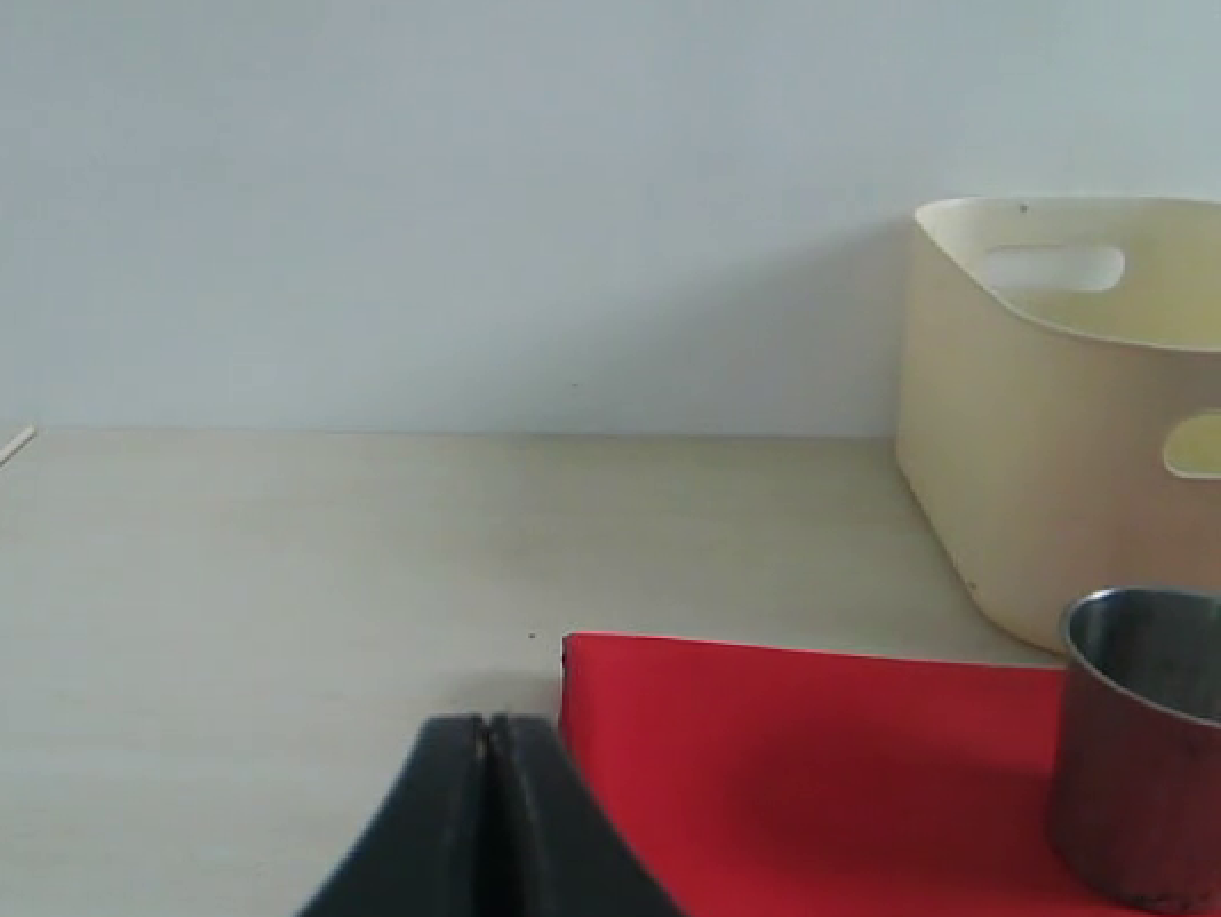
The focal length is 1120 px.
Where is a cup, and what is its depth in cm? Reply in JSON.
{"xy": [1142, 742], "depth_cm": 33.0}
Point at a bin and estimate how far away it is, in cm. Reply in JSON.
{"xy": [1064, 412], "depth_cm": 44.3}
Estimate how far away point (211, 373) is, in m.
0.71
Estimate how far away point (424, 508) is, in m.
0.62
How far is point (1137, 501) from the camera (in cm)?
43.9
